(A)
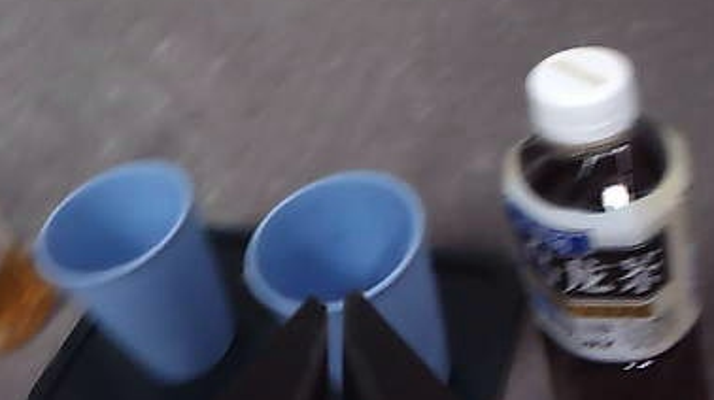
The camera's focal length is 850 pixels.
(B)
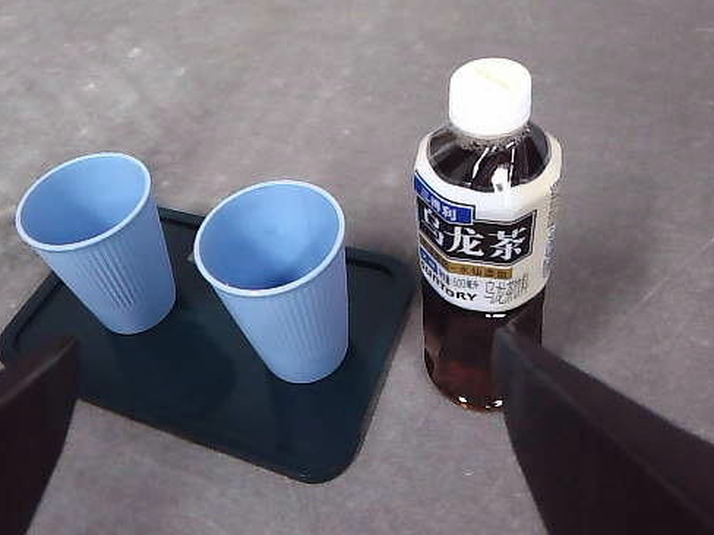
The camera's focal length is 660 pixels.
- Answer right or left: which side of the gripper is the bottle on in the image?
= right
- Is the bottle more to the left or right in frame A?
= right
